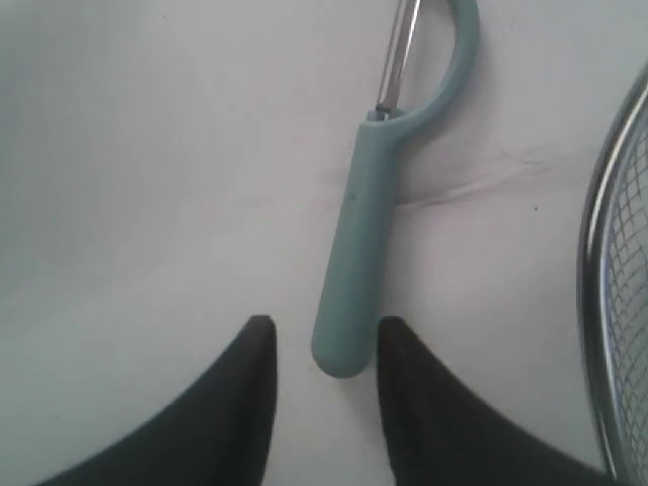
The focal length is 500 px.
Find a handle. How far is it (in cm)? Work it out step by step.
Location: (342, 343)
Edge pixels: (337, 377), (379, 123)
Size in pixels = sqrt((379 - 337)^2 + (377 - 123)^2) = 257 px
Physical size: about 9.5 cm
Depth = focal length * physical size / size in pixels = 500 * 9.5 / 257 = 18.5 cm
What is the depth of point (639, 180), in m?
0.177
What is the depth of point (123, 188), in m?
0.211
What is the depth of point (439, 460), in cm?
6.5
